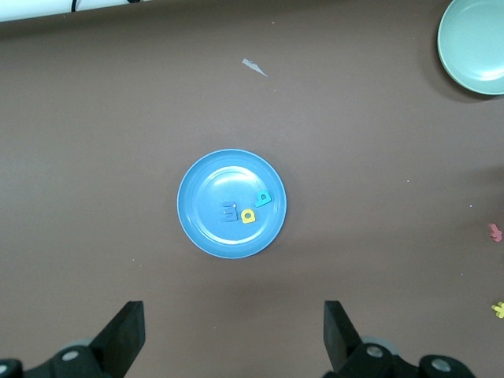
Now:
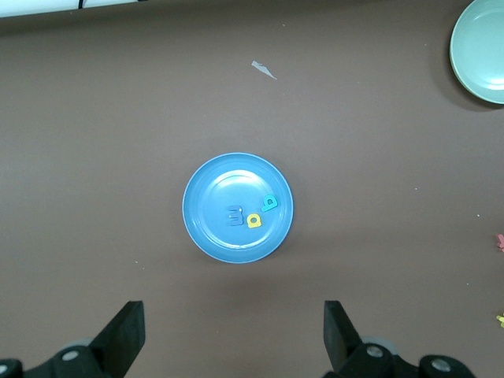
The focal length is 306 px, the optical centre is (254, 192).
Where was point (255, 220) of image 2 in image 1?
[249, 215]
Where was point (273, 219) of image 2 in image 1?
[267, 214]
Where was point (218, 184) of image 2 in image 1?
[212, 181]
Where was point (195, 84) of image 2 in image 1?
[187, 83]
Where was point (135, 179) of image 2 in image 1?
[130, 178]
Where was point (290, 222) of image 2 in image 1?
[284, 217]
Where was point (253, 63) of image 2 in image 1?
[243, 61]
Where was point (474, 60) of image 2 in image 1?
[462, 52]
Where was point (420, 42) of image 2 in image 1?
[409, 35]
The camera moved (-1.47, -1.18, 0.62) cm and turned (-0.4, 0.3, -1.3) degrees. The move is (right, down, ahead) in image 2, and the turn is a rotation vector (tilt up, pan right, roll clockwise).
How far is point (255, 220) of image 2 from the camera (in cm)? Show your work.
Same point in image 1: (249, 215)
Lens distortion: small
Corrected for the turn = (249, 215) rotated by (0.4, -0.3, 1.3) degrees = (247, 213)
Shift in x = 247 - 255 = -8 px, too small to triangulate
Depth by eye ≈ 55.6 cm
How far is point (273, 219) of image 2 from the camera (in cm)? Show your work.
Same point in image 1: (267, 214)
Lens distortion: small
Corrected for the turn = (267, 214) rotated by (0.4, -0.3, 1.3) degrees = (265, 212)
Shift in x = 265 - 273 = -8 px, too small to triangulate
Depth by eye ≈ 55.4 cm
